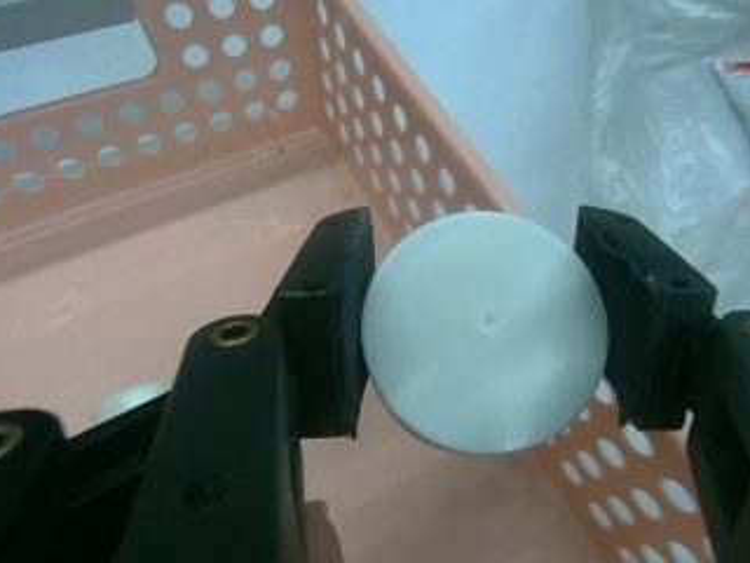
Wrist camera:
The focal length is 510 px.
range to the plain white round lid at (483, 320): 7.7 centimeters
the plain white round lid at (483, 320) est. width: 3.9 centimeters
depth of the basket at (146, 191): 22.0 centimeters
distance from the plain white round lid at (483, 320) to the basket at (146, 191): 20.4 centimeters
